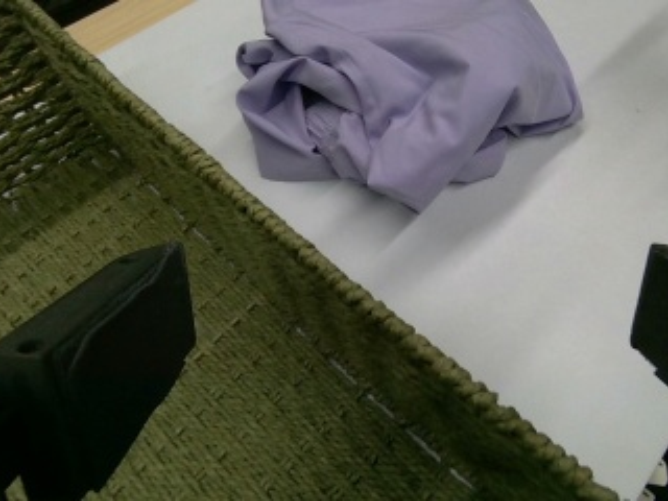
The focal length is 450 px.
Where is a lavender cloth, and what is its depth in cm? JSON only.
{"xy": [391, 88], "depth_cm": 26.8}
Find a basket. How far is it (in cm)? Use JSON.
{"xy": [318, 410], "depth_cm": 23.0}
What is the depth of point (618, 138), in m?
0.325
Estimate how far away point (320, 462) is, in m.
0.218
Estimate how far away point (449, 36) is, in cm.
26.5
